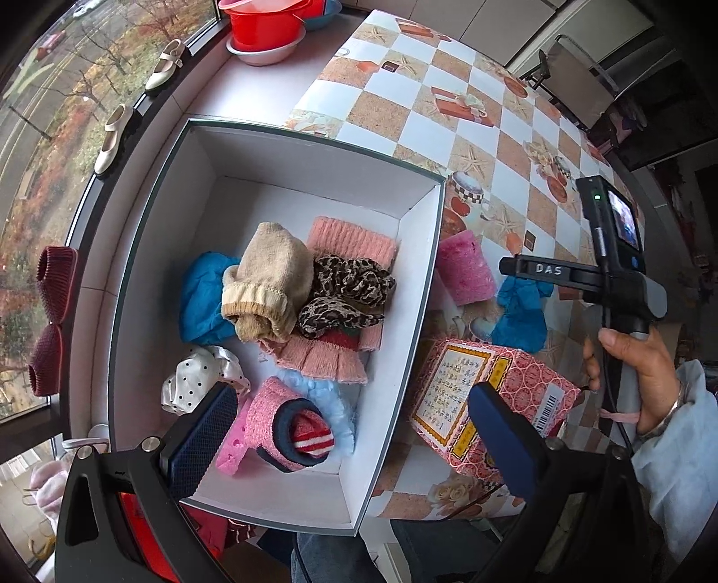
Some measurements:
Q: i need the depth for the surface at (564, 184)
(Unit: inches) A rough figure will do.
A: 13 in from the camera.
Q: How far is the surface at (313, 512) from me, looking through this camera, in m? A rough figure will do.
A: 0.17 m.
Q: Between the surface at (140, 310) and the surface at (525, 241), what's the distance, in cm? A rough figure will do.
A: About 42 cm apart.
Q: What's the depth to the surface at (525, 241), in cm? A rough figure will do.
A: Somewhere near 30 cm.
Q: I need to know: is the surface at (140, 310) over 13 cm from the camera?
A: Yes
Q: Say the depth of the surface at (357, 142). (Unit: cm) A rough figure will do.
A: About 26 cm from the camera.
